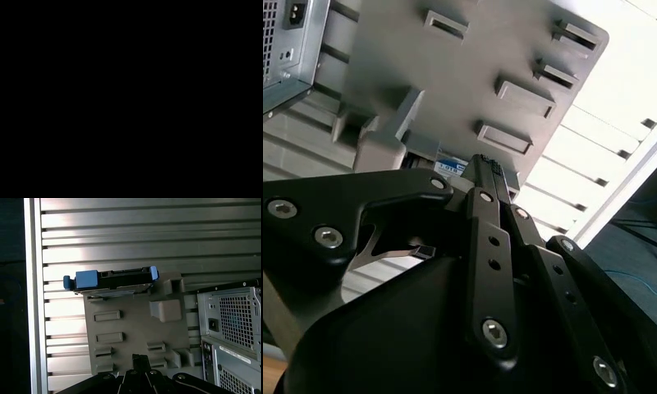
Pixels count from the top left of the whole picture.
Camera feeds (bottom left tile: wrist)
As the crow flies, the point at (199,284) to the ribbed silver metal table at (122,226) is 214 mm.
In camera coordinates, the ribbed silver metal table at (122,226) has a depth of 360 mm.
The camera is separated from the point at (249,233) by 366 mm.
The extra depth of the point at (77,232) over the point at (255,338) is 159 mm.
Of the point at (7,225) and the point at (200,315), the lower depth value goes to the point at (200,315).
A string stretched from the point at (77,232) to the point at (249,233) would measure 392 mm.
